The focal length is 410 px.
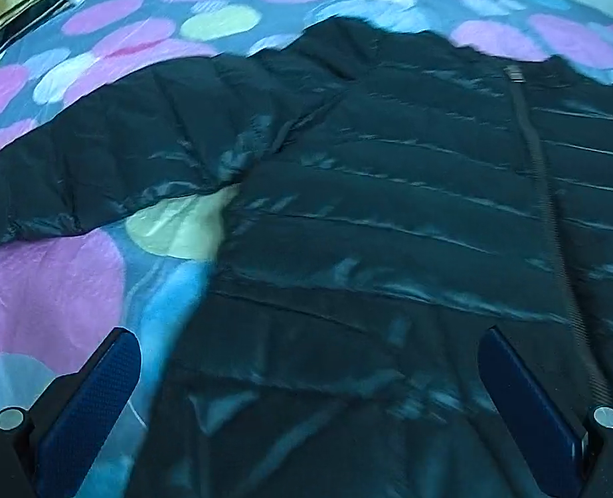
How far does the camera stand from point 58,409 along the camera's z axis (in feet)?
0.23

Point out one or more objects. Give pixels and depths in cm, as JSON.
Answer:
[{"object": "shiny black puffer jacket", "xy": [410, 240], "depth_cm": 21.3}]

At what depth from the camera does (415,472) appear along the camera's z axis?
0.14 m

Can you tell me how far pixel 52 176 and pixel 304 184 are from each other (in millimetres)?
196

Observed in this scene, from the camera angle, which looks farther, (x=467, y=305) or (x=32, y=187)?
(x=32, y=187)

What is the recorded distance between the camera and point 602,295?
0.638 feet

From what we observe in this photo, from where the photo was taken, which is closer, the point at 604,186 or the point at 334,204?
the point at 334,204

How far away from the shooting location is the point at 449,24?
45.0cm

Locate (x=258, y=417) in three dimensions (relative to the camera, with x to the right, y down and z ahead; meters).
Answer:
(-0.020, 0.071, 0.160)

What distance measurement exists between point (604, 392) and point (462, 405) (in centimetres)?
7.7

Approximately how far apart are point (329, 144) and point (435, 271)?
11.5 centimetres

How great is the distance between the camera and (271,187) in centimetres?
23.6

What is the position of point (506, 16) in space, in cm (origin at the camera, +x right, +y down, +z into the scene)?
(29.6, -33.6, 47.8)

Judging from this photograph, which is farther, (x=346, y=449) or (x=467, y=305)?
(x=467, y=305)

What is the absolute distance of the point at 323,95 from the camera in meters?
0.30

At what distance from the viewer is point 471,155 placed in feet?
0.89

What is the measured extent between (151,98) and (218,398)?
9.20 inches

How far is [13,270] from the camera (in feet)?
0.75
